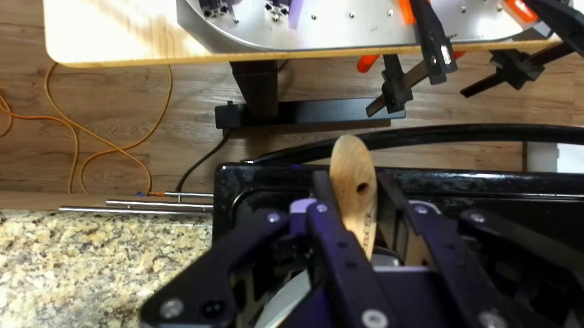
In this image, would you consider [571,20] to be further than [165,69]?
No

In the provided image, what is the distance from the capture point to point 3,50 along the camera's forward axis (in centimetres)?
119.5

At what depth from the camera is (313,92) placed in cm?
123.5

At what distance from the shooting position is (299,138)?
123.3 cm

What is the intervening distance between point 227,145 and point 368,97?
55.2cm

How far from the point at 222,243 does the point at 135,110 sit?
1253 mm

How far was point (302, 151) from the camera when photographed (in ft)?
1.286

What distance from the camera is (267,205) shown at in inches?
12.83

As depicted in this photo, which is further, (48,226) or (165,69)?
(165,69)

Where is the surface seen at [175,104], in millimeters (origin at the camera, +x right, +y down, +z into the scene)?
(-430, -219, 1218)

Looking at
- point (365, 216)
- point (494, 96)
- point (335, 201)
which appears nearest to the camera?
point (335, 201)

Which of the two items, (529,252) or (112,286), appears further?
(112,286)

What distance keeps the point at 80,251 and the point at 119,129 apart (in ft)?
3.124

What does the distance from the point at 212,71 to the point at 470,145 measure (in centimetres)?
101.2

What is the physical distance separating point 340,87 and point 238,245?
1.192m

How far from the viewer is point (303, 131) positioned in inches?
48.35

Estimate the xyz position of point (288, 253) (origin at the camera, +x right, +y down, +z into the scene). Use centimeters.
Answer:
(-0.2, 3.2, 12.0)

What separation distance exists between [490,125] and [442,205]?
0.151m

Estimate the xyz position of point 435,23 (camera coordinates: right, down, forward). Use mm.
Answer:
(137, -137, 324)

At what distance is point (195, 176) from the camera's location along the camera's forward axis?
1212mm

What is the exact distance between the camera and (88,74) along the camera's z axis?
3.960 feet

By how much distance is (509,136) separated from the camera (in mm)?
417

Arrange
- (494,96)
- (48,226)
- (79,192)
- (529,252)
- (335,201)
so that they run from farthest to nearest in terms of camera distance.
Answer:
(494,96) → (79,192) → (48,226) → (335,201) → (529,252)
